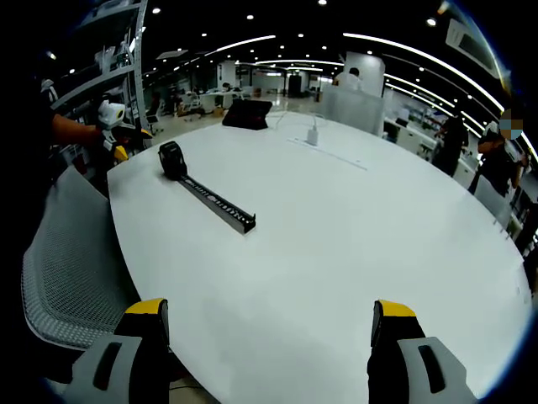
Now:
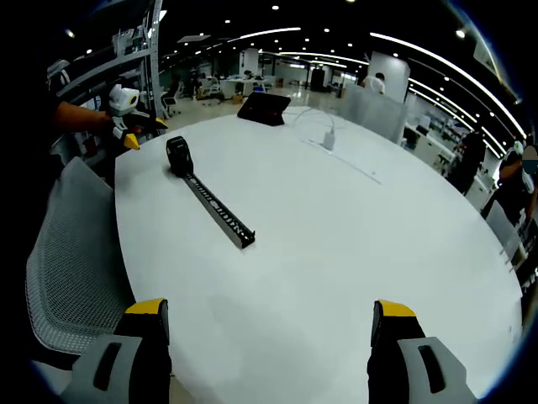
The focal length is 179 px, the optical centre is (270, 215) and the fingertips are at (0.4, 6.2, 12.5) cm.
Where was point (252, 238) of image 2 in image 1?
[253, 222]
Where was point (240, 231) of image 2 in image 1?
[241, 217]
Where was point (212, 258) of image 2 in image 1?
[214, 246]
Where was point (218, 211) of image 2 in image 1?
[217, 203]
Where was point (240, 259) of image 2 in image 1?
[242, 245]
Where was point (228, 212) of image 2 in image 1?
[226, 203]
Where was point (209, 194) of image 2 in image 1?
[206, 190]
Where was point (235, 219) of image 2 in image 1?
[235, 207]
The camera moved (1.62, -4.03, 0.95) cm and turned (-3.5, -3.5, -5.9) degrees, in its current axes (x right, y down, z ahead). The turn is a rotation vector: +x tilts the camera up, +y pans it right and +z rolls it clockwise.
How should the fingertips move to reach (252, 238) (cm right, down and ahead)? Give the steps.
Same point in image 1: (253, 222)
Lens distortion: small
With the camera's turn undone = (253, 222) rotated by (3.5, 3.5, 5.9) degrees = (264, 210)
Parallax in y = 210 − 238 = -28 px
Pixels from centre = 210 − 215 = -5 px
Depth = (focal length × move down − pixels from centre × move ahead) / parallax = (179 × (-4.03) − (-5) × 0.95) / (-28) = (-721.37 − (-4.75)) / (-28) = -716.62 / (-28) = 25.6 cm
Right of the camera = (x − centre x) × depth / focal length = (252 − 270) × 25.6 / 179 = -2.6 cm
Down from the camera = (y − centre y) × depth / focal length = (238 − 215) × 25.6 / 179 = 3.3 cm
From the fingertips = (right, down, depth) − fingertips = (-2.6, 3.3, 25.6) − (0.4, 6.2, 12.5) = (-3.0, -2.9, 13.1) cm
Between the fingers? no
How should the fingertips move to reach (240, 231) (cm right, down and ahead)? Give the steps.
Same point in image 1: (241, 217)
Lens distortion: small
With the camera's turn undone = (241, 217) rotated by (3.5, 3.5, 5.9) degrees = (253, 204)
Parallax in y = 204 − 231 = -27 px
Pixels from centre = 204 − 215 = -11 px
Depth = (focal length × move down − pixels from centre × move ahead) / parallax = (179 × (-4.03) − (-11) × 0.95) / (-27) = (-721.37 − (-10.45)) / (-27) = -710.92 / (-27) = 26.3 cm
Right of the camera = (x − centre x) × depth / focal length = (240 − 270) × 26.3 / 179 = -4.4 cm
Down from the camera = (y − centre y) × depth / focal length = (231 − 215) × 26.3 / 179 = 2.4 cm
From the fingertips = (right, down, depth) − fingertips = (-4.4, 2.4, 26.3) − (0.4, 6.2, 12.5) = (-4.8, -3.8, 13.8) cm
Between the fingers? no
